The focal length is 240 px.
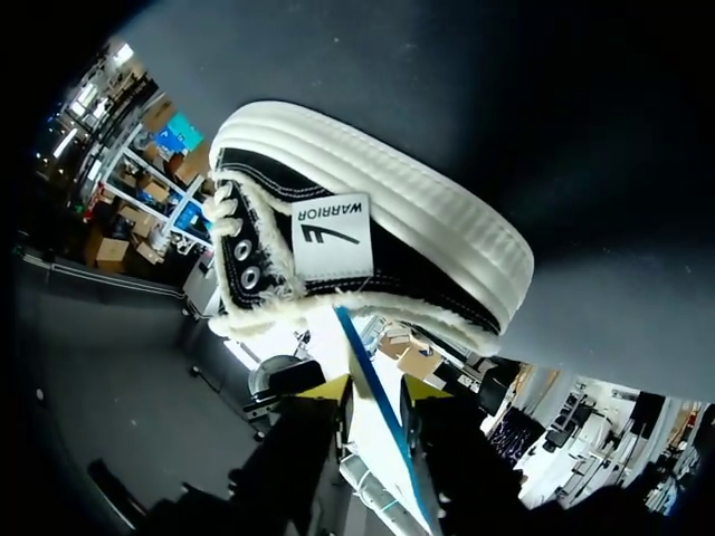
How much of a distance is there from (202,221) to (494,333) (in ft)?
12.280

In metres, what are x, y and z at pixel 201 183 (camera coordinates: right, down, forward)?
(-2.275, -1.347, 2.283)

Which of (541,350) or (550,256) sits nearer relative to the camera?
(550,256)

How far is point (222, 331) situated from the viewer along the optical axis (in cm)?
10.3

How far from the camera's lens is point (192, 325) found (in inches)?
132.74

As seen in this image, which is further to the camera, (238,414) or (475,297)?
(238,414)

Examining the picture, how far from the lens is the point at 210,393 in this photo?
2912 mm

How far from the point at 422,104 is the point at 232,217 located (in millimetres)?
117

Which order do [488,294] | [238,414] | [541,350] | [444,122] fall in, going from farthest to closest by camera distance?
[238,414], [541,350], [488,294], [444,122]

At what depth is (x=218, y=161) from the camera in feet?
0.401

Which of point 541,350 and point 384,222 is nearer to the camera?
point 384,222

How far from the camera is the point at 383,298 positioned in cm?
9.2

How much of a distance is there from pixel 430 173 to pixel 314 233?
56 millimetres

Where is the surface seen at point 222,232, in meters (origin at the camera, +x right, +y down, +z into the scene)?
(-0.086, -0.030, 0.113)

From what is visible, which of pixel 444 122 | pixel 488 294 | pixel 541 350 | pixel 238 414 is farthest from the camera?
pixel 238 414

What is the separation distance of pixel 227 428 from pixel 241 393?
0.749 meters

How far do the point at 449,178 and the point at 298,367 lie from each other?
0.230 meters

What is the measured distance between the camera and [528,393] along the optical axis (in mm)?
1241

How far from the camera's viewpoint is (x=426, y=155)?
8.5 cm

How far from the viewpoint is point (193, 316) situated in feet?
11.218

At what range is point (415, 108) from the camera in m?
0.065

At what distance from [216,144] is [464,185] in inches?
6.63

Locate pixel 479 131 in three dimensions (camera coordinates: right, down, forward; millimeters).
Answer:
(34, -49, 57)
